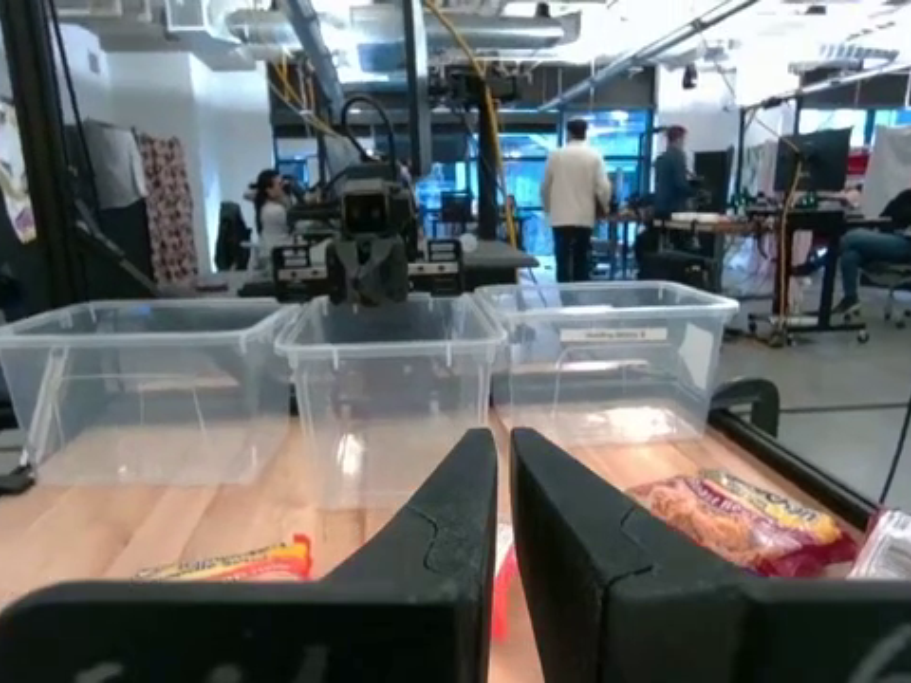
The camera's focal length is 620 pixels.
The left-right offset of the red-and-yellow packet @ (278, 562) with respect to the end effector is 0.115 m to the left.
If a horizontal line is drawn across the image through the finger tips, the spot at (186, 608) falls below it.
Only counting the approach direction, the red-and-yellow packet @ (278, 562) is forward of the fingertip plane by 0.209 m.
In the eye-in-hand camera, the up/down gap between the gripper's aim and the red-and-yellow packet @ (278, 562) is 0.201 m down.
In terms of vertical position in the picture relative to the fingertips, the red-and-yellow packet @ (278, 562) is further down.
